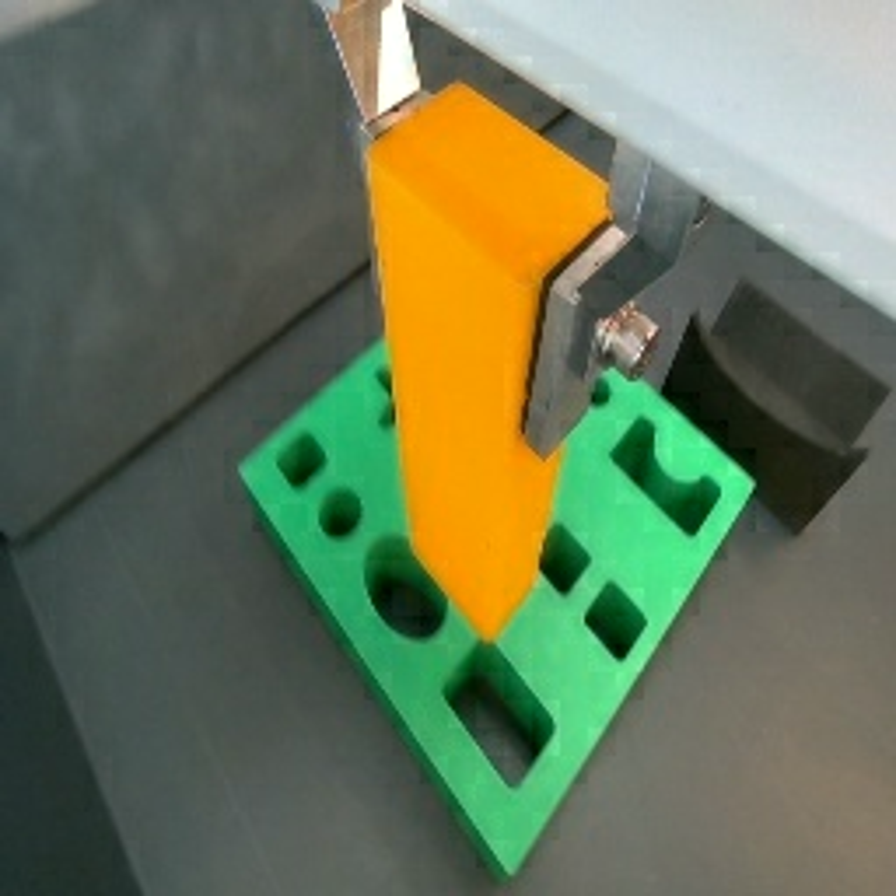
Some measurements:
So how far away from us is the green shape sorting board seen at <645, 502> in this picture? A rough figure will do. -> Approx. 0.33 m.
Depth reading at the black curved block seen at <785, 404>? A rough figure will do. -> Approx. 0.42 m.
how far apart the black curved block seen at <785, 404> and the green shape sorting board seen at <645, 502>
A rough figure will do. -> Approx. 0.18 m.
